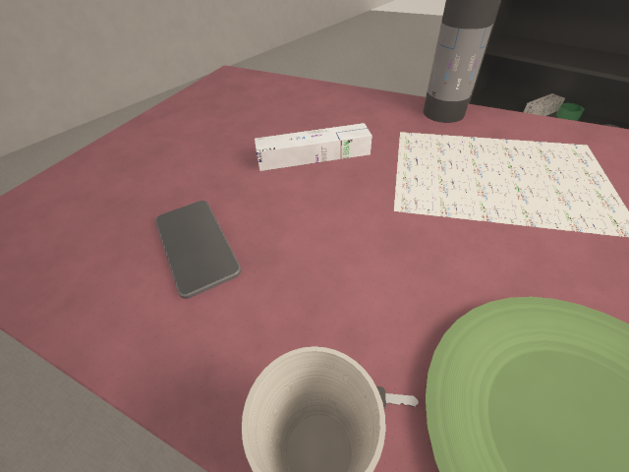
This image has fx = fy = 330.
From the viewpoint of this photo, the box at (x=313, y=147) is 51 cm away.
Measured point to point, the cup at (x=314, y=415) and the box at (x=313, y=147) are 37 cm apart.
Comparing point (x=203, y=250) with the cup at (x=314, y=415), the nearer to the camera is the cup at (x=314, y=415).
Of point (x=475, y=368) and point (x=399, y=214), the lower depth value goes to point (x=475, y=368).
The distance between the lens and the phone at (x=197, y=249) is 40 cm.
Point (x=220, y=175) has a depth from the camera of 52 cm.
